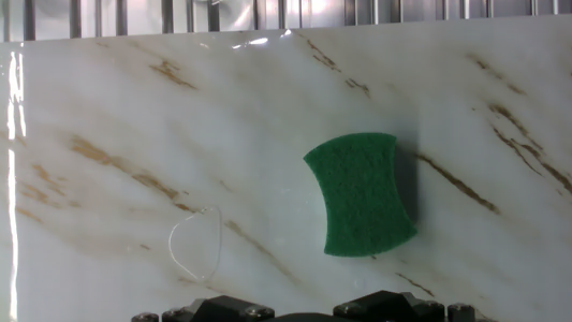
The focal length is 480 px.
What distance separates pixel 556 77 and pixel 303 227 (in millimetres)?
258

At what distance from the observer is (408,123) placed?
42.0 cm

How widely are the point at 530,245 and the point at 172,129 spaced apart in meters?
0.329

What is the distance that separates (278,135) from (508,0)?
235mm

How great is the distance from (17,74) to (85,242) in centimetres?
15.6

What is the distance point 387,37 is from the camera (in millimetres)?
422

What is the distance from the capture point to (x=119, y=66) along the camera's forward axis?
43.0 centimetres

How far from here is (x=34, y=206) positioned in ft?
1.419

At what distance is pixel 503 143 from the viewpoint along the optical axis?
41.7 cm

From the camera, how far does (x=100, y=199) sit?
1.412 feet

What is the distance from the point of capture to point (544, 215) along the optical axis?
414mm

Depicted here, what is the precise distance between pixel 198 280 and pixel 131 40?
21.6 cm

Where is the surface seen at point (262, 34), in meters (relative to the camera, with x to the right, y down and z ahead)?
(-0.020, -0.110, 0.426)

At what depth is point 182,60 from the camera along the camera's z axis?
1.406 ft

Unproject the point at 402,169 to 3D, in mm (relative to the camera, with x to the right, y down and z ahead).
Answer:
(103, 7, 420)

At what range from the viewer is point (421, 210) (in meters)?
0.419

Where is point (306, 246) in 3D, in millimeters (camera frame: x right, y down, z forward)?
(18, 75, 422)

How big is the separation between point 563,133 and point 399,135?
144 millimetres
